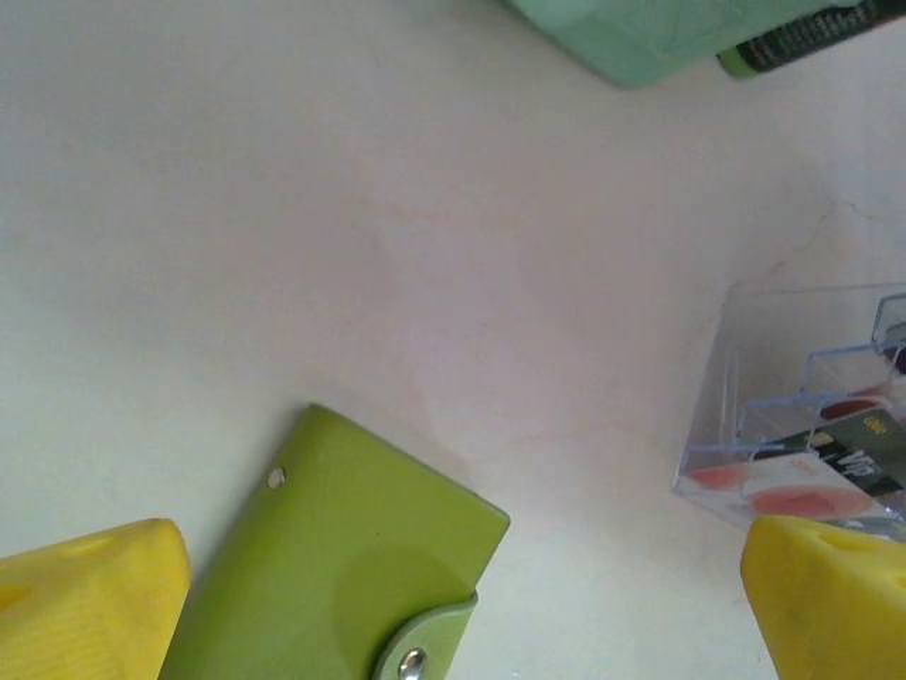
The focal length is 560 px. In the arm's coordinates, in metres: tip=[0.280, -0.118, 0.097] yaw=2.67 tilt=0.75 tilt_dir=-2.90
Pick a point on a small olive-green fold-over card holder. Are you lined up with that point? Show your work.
Small olive-green fold-over card holder: pixel (347, 567)
Spot straight below the gripper: (320, 474)
Error right in the image ≈ 0.007 m
Error up in the image ≈ -0.027 m
Image right, in the arm's axes = (cos(yaw), sin(yaw)) = (cos(2.67), sin(2.67)) = (-0.891, 0.454)
Image up, in the arm's axes = (-sin(yaw), cos(yaw)) = (-0.454, -0.891)
Move = error right * image right + error up * image up = 0.007 * (-0.891, 0.454) + (-0.027) * (-0.454, -0.891) = (0.006, 0.027) m
New position = tip + move = (0.280, -0.118) + (0.006, 0.027) = (0.286, -0.091) m
Length of the move = sqrt(0.006^2 + 0.027^2) = 0.028 m
Lined up (within 0.02 m)? 0.028 >= 0.02, so no
